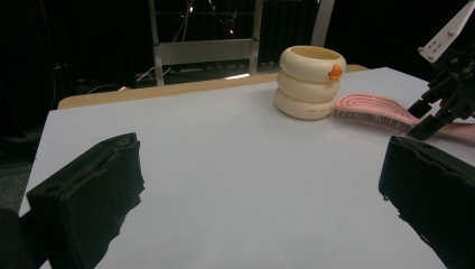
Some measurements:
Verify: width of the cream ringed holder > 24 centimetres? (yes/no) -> no
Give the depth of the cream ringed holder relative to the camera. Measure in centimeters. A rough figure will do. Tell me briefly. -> Around 36 centimetres.
